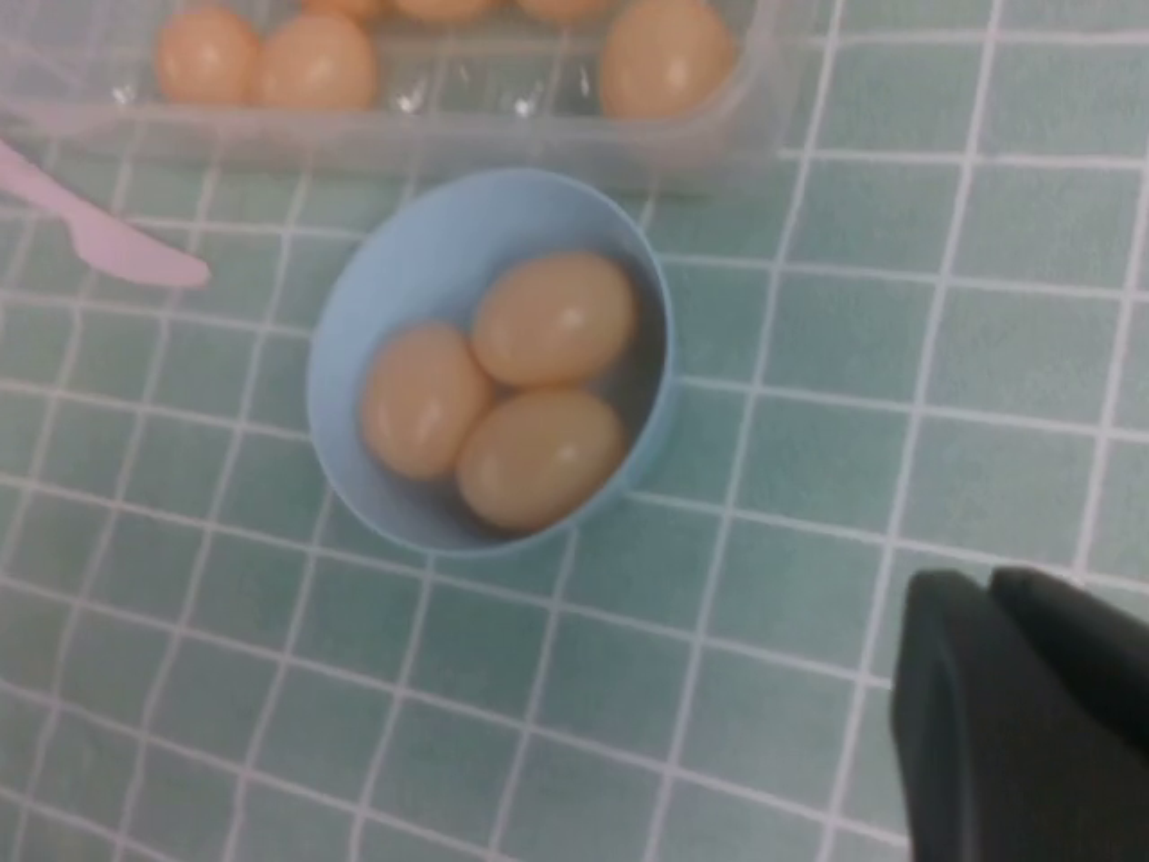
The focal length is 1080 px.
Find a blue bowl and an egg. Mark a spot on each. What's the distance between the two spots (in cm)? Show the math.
Blue bowl: pixel (428, 264), depth ≈ 35.5 cm
Egg: pixel (428, 390), depth ≈ 33.3 cm
Offset across the image ≈ 4.2 cm
Depth offset = 35.5 − 33.3 = 2.2 cm
Total distance = √(offset across the image² + depth offset²) = √(4.2² + 2.2²) = 4.7 cm
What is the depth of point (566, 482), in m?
0.308
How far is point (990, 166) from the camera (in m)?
0.315
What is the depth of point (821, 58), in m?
0.344
